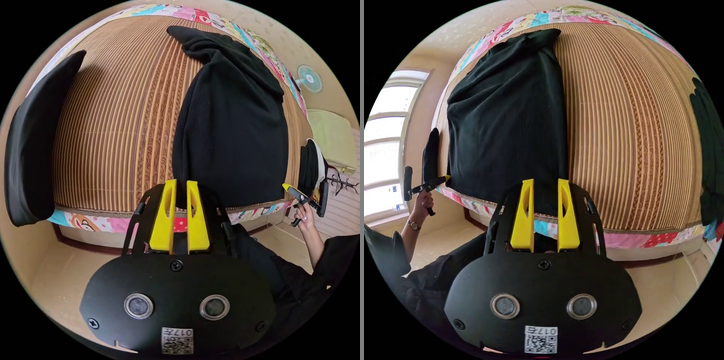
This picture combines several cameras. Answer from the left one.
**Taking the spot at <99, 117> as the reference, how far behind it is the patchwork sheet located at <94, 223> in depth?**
Approx. 3.8 cm.

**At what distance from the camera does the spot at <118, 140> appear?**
Approx. 16.8 cm.

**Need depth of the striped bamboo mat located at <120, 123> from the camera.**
Approx. 16.2 cm.

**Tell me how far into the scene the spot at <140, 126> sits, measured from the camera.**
Approx. 17.7 cm.

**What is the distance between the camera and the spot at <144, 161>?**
Approx. 19.1 cm.

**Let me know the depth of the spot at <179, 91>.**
Approx. 18.4 cm.

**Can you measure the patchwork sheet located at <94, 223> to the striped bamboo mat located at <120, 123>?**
Approx. 22.4 cm.

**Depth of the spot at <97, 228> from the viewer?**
Approx. 19.0 cm.

